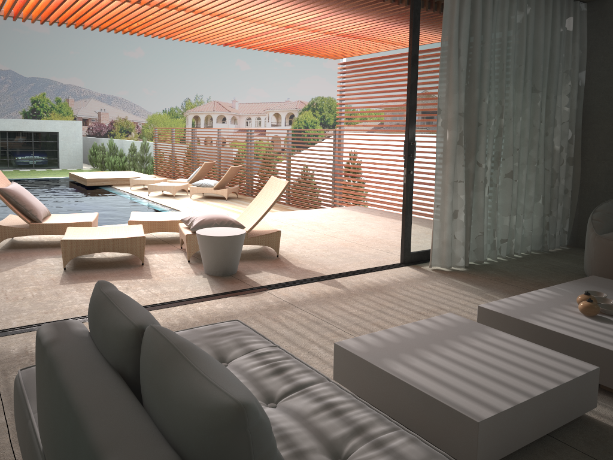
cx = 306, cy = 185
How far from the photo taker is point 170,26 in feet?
24.8

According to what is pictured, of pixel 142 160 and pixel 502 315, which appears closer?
pixel 502 315

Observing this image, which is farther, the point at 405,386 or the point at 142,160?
the point at 142,160

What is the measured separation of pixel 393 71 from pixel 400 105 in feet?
2.04

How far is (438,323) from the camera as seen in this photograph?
10.00ft

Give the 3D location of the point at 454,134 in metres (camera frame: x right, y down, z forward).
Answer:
(1.44, -0.49, 5.12)

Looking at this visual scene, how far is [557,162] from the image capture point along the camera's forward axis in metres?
6.15

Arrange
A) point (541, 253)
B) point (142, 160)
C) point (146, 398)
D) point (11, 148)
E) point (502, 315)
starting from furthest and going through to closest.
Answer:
1. point (11, 148)
2. point (142, 160)
3. point (541, 253)
4. point (502, 315)
5. point (146, 398)

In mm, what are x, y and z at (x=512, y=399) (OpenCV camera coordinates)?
(848, 883, 2182)

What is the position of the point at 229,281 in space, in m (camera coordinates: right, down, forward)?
(-0.70, 0.86, 4.78)

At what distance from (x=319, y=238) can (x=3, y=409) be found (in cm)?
463

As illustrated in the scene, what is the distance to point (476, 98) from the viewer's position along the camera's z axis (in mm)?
5262

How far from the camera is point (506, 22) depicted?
546cm

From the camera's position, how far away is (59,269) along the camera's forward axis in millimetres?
5045

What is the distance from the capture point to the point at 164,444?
982 mm

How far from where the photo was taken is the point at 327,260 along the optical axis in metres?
5.63

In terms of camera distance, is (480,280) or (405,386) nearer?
(405,386)

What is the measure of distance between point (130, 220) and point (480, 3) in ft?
14.7

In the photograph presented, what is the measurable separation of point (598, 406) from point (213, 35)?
22.7 feet

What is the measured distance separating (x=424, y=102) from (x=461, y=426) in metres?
3.87

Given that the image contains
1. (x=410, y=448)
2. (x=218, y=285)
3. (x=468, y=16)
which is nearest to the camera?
(x=410, y=448)

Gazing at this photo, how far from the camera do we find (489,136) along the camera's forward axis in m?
5.46

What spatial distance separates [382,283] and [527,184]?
235 cm
